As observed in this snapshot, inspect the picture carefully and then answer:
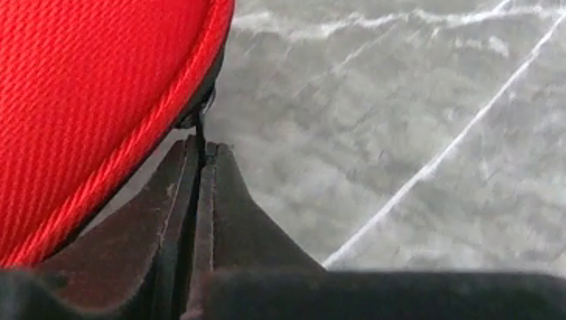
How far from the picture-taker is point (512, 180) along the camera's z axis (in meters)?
0.24

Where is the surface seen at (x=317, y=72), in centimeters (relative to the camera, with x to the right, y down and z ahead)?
(1.2, -3.0, 23.1)

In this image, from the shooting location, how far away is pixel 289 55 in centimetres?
22.9

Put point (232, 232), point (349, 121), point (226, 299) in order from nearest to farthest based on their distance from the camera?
point (226, 299) < point (232, 232) < point (349, 121)

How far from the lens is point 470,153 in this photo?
24.2 centimetres

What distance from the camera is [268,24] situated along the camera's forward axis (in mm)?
228

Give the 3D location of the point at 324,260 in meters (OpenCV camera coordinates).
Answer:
(0.013, 0.031, 0.224)

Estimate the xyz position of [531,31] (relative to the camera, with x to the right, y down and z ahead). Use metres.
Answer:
(0.092, -0.048, 0.256)

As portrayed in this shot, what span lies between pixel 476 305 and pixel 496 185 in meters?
0.22

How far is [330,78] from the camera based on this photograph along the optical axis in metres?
0.23

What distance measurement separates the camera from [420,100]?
0.24 m

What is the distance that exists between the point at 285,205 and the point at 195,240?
0.416 feet

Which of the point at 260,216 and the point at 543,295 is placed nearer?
the point at 543,295

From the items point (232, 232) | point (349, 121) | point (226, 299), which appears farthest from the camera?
point (349, 121)

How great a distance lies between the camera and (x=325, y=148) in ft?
0.75

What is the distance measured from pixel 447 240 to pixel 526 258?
0.03 meters

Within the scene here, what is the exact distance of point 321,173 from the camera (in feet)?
0.74

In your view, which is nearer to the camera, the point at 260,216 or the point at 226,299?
the point at 226,299

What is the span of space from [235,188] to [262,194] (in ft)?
0.35

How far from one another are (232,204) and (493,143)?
0.532ft

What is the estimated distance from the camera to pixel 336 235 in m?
0.23

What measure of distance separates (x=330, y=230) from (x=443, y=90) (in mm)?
65

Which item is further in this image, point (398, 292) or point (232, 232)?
point (232, 232)
